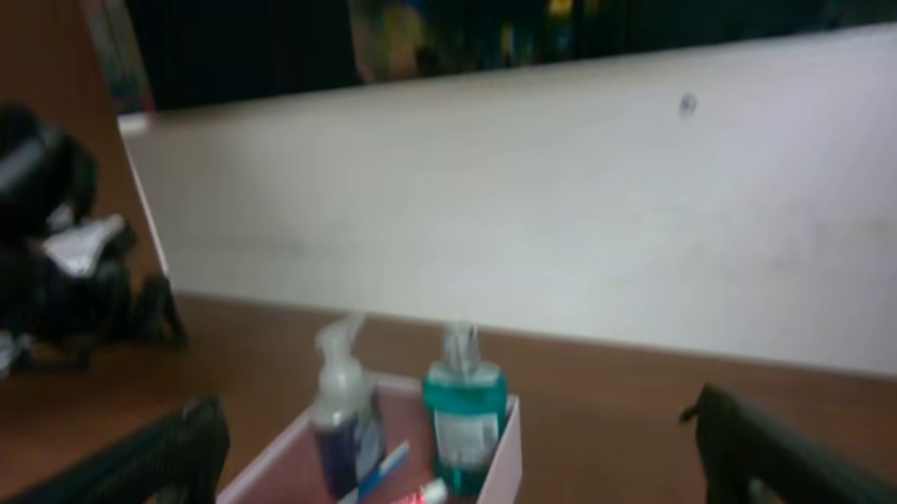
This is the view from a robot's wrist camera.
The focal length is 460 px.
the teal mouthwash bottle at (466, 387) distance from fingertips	30.9 centimetres
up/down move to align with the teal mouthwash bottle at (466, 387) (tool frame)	19.9 centimetres down
